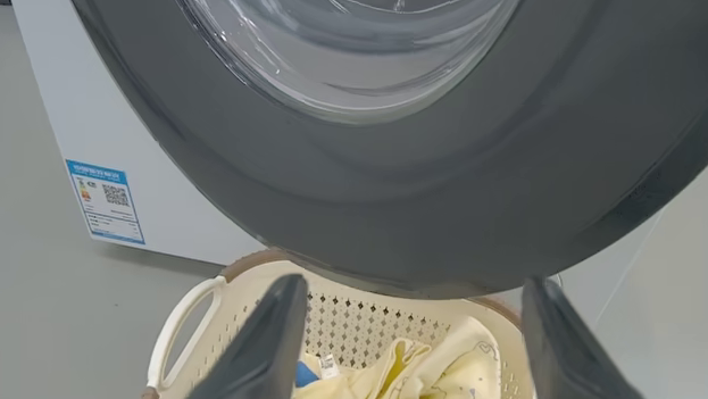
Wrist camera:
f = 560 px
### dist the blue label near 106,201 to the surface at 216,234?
Roughly 0.120 m in a straight line.

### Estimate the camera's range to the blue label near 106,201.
Its depth is about 0.617 m.

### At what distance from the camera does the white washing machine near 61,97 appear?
0.538 m.

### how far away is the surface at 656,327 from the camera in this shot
0.649 m.

